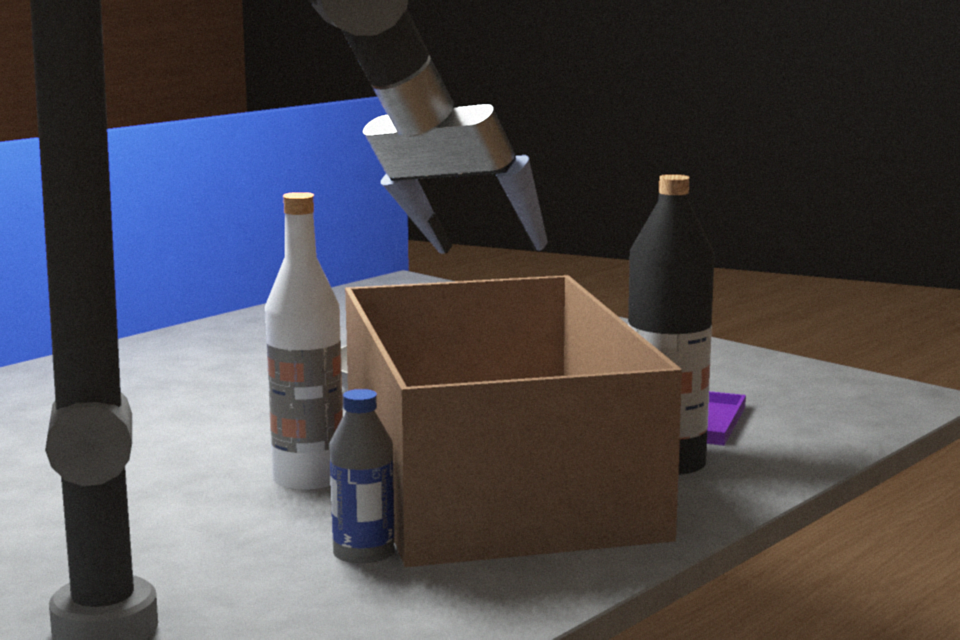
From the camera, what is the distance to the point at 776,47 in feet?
15.906

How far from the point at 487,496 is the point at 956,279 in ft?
12.477

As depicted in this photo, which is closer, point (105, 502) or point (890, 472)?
point (105, 502)

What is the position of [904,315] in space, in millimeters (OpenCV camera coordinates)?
(1297, -14, 4493)

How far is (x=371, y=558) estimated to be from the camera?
1346mm

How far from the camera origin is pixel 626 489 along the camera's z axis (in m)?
1.365

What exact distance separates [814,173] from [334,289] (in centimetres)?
292.0

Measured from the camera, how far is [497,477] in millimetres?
1334

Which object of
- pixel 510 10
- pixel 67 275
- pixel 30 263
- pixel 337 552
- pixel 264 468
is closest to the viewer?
pixel 67 275

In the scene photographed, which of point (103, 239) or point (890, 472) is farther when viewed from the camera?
point (890, 472)

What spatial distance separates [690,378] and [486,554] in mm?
320

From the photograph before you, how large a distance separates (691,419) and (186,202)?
0.904 m

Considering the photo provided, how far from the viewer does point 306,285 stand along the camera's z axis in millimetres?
1477

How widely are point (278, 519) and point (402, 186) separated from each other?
41.9 centimetres

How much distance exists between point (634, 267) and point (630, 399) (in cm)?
22.4

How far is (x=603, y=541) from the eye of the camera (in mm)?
1374

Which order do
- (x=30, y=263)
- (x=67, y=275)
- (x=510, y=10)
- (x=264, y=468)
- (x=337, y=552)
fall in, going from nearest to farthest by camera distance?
(x=67, y=275) < (x=337, y=552) < (x=264, y=468) < (x=30, y=263) < (x=510, y=10)

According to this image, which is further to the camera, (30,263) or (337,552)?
(30,263)

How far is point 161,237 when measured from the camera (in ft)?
6.873

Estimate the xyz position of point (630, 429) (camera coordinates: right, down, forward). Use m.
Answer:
(0.138, 0.101, 1.350)

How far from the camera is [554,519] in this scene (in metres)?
1.357

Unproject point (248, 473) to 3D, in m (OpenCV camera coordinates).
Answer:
(-0.246, 0.163, 1.565)

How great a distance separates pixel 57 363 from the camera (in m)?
1.138
